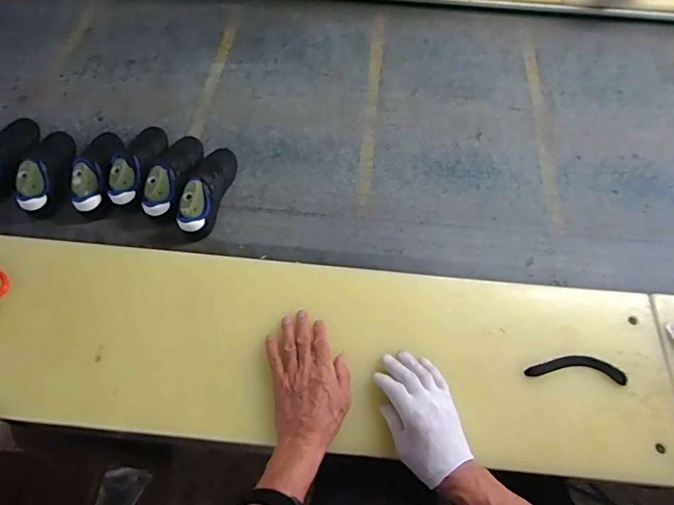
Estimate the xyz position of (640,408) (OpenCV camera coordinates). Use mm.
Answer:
(401, 206, 590)

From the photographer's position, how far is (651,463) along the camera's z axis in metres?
0.55

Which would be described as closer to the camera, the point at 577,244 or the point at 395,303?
the point at 395,303

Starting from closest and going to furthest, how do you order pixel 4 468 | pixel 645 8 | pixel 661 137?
pixel 4 468 < pixel 661 137 < pixel 645 8

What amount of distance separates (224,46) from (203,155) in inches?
12.88

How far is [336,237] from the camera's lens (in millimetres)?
789

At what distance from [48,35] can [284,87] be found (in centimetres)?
57.7

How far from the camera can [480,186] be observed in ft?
2.78

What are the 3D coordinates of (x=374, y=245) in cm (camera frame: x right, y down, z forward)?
(6.5, -1.2, 78.3)

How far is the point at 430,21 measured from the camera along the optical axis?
3.596 feet

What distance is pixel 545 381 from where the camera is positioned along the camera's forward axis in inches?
23.89

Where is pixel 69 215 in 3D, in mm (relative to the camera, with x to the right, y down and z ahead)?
(-492, -67, 822)

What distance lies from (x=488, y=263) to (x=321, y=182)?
13.32 inches

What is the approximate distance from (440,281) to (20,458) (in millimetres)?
801

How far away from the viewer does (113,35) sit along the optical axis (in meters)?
1.03

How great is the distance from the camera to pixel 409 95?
95.8 centimetres

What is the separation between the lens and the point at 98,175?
30.62 inches

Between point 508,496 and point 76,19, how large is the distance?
127.9cm

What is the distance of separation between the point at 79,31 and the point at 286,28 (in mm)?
479

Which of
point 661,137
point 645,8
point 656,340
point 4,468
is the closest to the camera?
point 656,340

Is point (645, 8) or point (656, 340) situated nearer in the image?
point (656, 340)

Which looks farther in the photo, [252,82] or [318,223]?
[252,82]

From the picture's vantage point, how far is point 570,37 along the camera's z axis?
103.0cm
